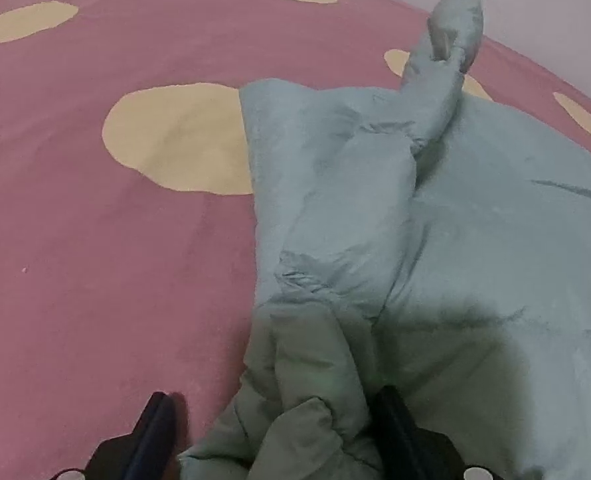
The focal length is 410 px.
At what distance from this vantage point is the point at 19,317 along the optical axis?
4.44 inches

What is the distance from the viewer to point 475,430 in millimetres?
107

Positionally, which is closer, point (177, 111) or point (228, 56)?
point (177, 111)

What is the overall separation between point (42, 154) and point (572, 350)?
243 millimetres

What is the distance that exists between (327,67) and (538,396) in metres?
0.250

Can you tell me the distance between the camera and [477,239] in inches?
5.83

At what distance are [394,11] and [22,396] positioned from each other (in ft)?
1.713

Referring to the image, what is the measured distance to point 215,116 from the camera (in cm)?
20.8

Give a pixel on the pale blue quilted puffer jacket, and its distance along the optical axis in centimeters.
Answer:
(522, 318), 13.1 centimeters

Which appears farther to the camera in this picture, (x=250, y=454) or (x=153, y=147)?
(x=153, y=147)

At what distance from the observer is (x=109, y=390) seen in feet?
0.350

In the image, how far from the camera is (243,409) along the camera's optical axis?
4.18 inches

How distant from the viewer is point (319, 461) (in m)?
0.086

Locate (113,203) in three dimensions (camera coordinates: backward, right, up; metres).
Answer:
(-0.154, -0.073, 0.017)

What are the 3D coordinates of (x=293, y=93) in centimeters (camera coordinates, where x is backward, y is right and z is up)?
(-17.8, 0.0, 6.7)

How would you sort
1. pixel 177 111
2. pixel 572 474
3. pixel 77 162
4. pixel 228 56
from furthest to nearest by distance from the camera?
pixel 228 56 > pixel 177 111 > pixel 77 162 > pixel 572 474

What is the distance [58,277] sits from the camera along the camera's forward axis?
0.126 metres

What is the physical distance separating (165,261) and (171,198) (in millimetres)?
33
